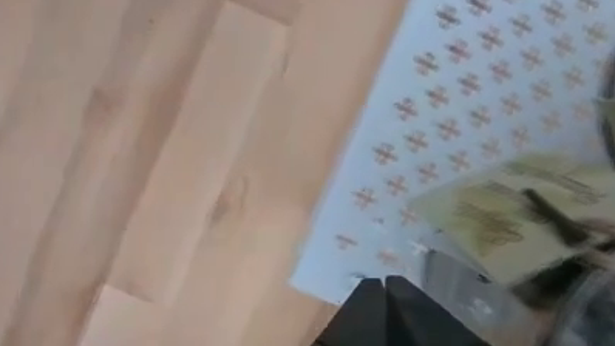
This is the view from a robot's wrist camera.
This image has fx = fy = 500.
camera proximity the spot at 366,178 vs the spot at 6,96	the spot at 366,178
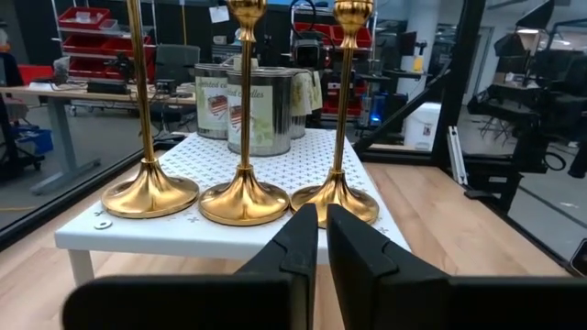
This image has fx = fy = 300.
camera proximity the spot at 68,164 vs the spot at 501,268	the spot at 501,268
